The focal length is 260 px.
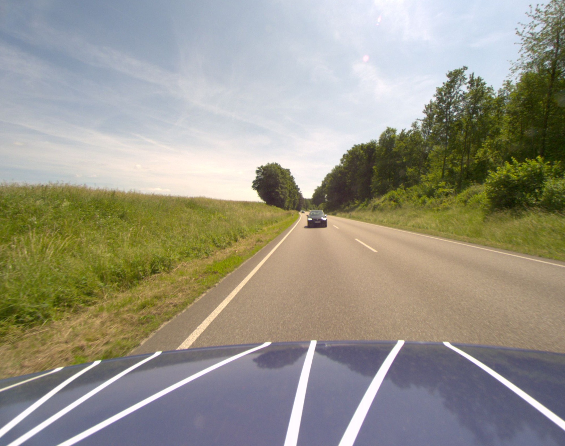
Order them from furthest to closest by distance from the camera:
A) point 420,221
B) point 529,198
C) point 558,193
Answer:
point 420,221
point 529,198
point 558,193

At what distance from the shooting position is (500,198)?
14359 millimetres

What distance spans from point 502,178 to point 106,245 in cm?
2036

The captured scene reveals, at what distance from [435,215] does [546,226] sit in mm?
10703

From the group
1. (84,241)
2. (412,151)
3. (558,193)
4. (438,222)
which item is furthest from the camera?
(412,151)

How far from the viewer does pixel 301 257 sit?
9.22 metres

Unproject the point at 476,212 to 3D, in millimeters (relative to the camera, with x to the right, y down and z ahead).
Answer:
(13804, -699, 16719)

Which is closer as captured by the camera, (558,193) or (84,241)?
(84,241)

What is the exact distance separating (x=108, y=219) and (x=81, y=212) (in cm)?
106

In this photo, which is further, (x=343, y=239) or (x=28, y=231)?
(x=343, y=239)

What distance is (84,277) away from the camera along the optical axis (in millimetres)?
5416

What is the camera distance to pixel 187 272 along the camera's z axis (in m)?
8.11

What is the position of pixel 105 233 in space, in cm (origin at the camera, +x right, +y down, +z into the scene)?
(-653, 38, 1069)

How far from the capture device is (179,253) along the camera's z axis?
30.2 ft

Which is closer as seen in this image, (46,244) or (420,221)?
(46,244)

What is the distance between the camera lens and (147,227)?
11831 mm

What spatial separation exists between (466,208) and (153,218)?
22.0 m

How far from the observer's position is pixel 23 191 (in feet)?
37.1

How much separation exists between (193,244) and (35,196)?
5.96m

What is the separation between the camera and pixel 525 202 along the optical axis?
497 inches

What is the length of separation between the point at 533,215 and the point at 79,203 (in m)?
21.1

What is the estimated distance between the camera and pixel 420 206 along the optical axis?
26141mm

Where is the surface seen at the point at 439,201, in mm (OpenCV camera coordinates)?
(15698, -2078, 23903)
